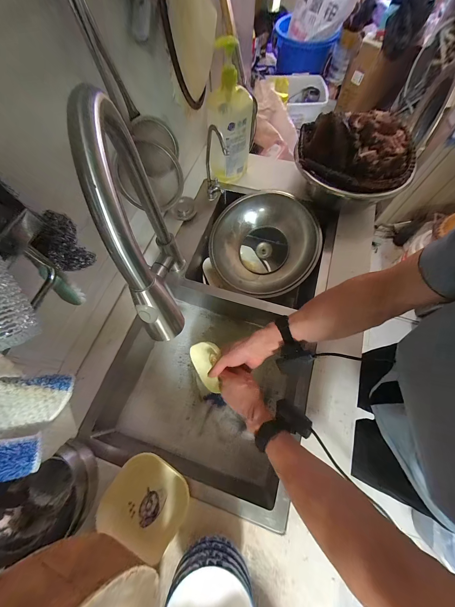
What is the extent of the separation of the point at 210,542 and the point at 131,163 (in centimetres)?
58.7

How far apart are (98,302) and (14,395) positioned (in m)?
0.338

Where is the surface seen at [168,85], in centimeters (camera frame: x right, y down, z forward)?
(-13.2, -48.9, 50.4)

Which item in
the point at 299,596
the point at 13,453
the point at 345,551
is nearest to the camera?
the point at 13,453

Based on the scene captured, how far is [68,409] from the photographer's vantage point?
0.898 feet

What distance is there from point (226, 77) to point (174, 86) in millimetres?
119

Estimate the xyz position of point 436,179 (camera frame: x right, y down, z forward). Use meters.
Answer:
(1.045, -0.617, 1.119)

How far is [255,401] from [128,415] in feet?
1.169

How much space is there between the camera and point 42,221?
25.2 cm

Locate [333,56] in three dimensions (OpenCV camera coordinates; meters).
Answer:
(0.756, -1.755, 1.592)

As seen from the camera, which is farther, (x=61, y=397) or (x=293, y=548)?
(x=293, y=548)

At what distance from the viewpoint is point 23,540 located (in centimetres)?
33.1

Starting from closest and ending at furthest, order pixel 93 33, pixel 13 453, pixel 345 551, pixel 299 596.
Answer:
1. pixel 13 453
2. pixel 345 551
3. pixel 93 33
4. pixel 299 596

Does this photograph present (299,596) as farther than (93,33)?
Yes

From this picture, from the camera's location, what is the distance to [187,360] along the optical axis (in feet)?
2.128

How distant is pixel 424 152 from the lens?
1092mm

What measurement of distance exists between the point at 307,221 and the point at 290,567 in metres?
0.732

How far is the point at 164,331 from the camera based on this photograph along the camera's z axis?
0.293 m

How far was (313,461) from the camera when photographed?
0.339 meters

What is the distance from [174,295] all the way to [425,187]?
140.4cm

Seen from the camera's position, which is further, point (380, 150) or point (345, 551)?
point (380, 150)

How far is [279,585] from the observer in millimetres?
373

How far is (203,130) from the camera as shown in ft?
1.996
